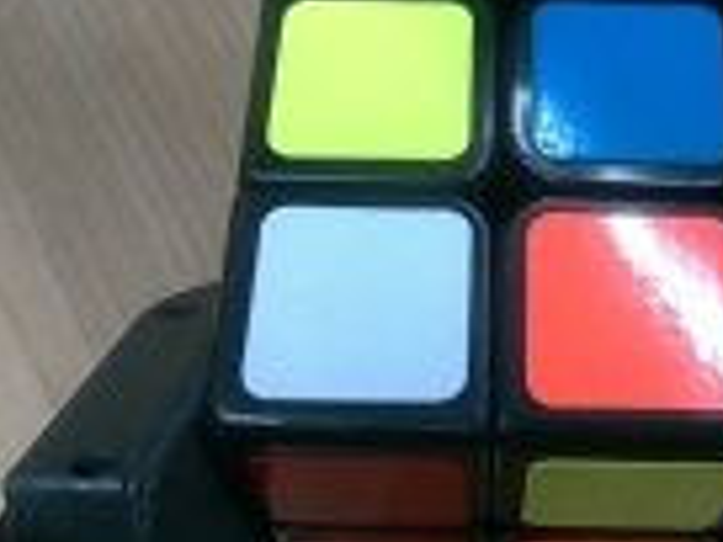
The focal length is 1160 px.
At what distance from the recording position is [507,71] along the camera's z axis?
0.075 m

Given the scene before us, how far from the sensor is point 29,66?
0.518 feet

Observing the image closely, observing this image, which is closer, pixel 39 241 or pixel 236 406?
pixel 236 406

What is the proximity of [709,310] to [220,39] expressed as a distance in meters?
0.107

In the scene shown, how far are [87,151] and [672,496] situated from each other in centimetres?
10.2

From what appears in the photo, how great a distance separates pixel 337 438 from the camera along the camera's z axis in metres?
0.066

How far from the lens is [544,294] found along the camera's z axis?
2.64 inches

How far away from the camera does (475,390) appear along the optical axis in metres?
0.065

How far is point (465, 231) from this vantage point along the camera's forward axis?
0.230ft

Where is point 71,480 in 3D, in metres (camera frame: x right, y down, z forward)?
(-0.016, 0.012, 0.066)

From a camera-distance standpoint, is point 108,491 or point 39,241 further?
point 39,241

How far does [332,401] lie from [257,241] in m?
0.012

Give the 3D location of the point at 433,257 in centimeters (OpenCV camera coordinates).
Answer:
(0.4, -0.1, 7.0)

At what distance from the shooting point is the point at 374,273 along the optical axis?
69 mm

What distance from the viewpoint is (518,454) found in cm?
6.6
